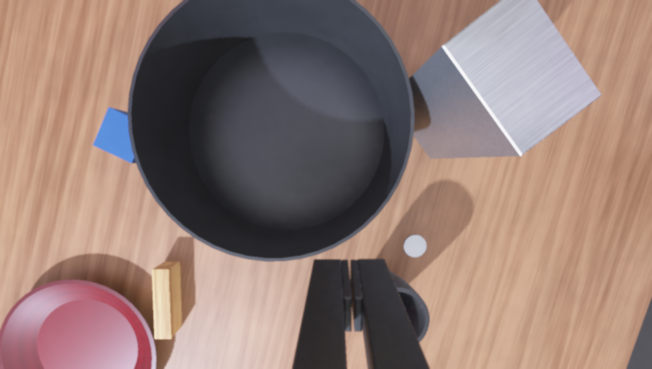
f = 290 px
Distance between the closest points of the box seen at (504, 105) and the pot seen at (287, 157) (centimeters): 0.4 centimetres
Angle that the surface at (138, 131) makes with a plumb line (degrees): 0 deg
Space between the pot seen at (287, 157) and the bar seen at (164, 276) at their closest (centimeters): 7.5 centimetres
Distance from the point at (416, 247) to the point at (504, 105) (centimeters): 18.5 centimetres
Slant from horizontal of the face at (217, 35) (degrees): 89 deg
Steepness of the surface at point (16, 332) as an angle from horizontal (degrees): 30 deg
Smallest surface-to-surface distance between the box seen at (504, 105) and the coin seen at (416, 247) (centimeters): 8.2 centimetres
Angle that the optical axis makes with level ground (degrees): 86 deg
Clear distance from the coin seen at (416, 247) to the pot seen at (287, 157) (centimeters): 6.5 centimetres
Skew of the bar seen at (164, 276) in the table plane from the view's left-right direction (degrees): 90 deg
